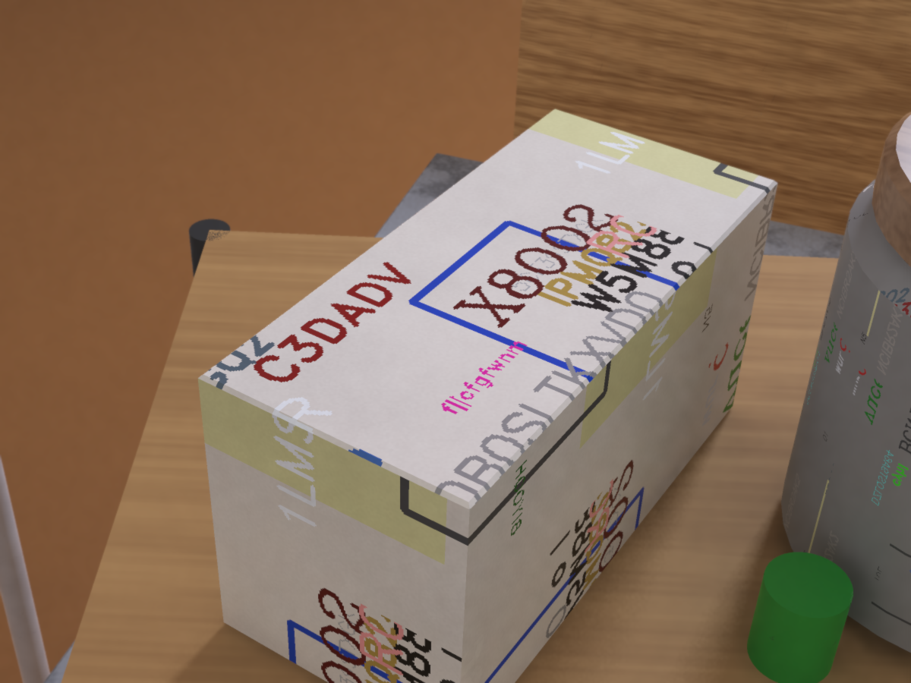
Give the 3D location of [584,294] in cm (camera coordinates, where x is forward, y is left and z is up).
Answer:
(29.1, -2.8, 1.0)

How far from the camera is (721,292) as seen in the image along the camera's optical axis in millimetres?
325

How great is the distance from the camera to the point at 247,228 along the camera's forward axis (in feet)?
7.19

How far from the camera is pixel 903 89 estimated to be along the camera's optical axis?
113.6cm

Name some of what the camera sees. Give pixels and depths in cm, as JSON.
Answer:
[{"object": "cylinder", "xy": [799, 618], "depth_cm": 28.8}]

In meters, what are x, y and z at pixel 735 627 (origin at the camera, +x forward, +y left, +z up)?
(0.313, -0.064, -0.066)

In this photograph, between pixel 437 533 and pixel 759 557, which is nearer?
pixel 437 533

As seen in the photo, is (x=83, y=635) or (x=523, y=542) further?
(x=83, y=635)

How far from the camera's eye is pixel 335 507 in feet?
0.86

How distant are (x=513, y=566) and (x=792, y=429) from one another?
0.424ft

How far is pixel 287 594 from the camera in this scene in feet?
0.94

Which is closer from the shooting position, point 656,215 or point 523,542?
point 523,542

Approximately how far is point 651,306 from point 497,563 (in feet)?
0.22

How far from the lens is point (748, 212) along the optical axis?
32.1cm

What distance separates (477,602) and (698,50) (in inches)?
38.82

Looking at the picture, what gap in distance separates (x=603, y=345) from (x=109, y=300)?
6.007 feet

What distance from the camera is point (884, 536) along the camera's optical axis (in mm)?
291

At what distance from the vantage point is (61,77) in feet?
8.50
